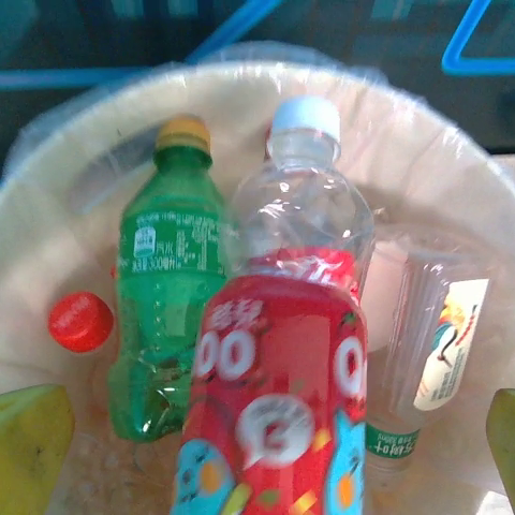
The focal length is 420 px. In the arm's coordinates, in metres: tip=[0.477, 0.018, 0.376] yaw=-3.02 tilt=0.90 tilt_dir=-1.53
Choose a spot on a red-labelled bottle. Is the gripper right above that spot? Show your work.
Red-labelled bottle: pixel (274, 433)
Going straight down, the gripper lands at: (275, 412)
Gap right in the image ≈ -0.001 m
Gap up in the image ≈ -0.005 m
Image right, in the arm's axes = (cos(yaw), sin(yaw)) = (cos(-3.02), sin(-3.02)) = (-0.993, -0.121)
Image up, in the arm's axes = (-sin(yaw), cos(yaw)) = (0.121, -0.993)
Move = gap right · image right + gap up · image up = -0.001 · (-0.993, -0.121) + (-0.005) · (0.121, -0.993) = (0.000, 0.005) m
Target = tip + move = (0.477, 0.018) + (0.000, 0.005) = (0.477, 0.023) m
Length of the move = √(0.000² + 0.005²) = 0.005 m
Lined up (within 0.02 m)? 0.005 < 0.02, so yes
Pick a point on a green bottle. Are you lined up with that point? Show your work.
Green bottle: pixel (171, 270)
Going straight down, the gripper lands at: (275, 412)
Gap right in the image ≈ -0.038 m
Gap up in the image ≈ 0.058 m
Image right, in the arm's axes = (cos(yaw), sin(yaw)) = (cos(-3.02), sin(-3.02)) = (-0.993, -0.121)
Image up, in the arm's axes = (-sin(yaw), cos(yaw)) = (0.121, -0.993)
Move = gap right · image right + gap up · image up = -0.038 · (-0.993, -0.121) + 0.058 · (0.121, -0.993) = (0.045, -0.053) m
Target = tip + move = (0.477, 0.018) + (0.045, -0.053) = (0.522, -0.035) m
Length of the move = √(0.045² + (-0.053)²) = 0.070 m
Lined up (within 0.02 m)? 0.070 ≥ 0.02, so no
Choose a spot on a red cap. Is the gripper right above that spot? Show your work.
Red cap: pixel (81, 321)
Going straight down, the gripper lands at: (275, 412)
Gap right in the image ≈ -0.090 m
Gap up in the image ≈ 0.049 m
Image right, in the arm's axes = (cos(yaw), sin(yaw)) = (cos(-3.02), sin(-3.02)) = (-0.993, -0.121)
Image up, in the arm's axes = (-sin(yaw), cos(yaw)) = (0.121, -0.993)
Move = gap right · image right + gap up · image up = -0.090 · (-0.993, -0.121) + 0.049 · (0.121, -0.993) = (0.095, -0.038) m
Target = tip + move = (0.477, 0.018) + (0.095, -0.038) = (0.572, -0.020) m
Length of the move = √(0.095² + (-0.038)²) = 0.102 m
Lined up (within 0.02 m)? 0.102 ≥ 0.02, so no
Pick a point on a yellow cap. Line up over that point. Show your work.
Yellow cap: pixel (185, 129)
Going straight down, the gripper lands at: (275, 412)
Gap right in the image ≈ -0.041 m
Gap up in the image ≈ 0.140 m
Image right, in the arm's axes = (cos(yaw), sin(yaw)) = (cos(-3.02), sin(-3.02)) = (-0.993, -0.121)
Image up, in the arm's axes = (-sin(yaw), cos(yaw)) = (0.121, -0.993)
Move = gap right · image right + gap up · image up = -0.041 · (-0.993, -0.121) + 0.140 · (0.121, -0.993) = (0.058, -0.134) m
Target = tip + move = (0.477, 0.018) + (0.058, -0.134) = (0.535, -0.116) m
Length of the move = √(0.058² + (-0.134)²) = 0.146 m
Lined up already (within 0.02 m)? 0.146 ≥ 0.02, so no
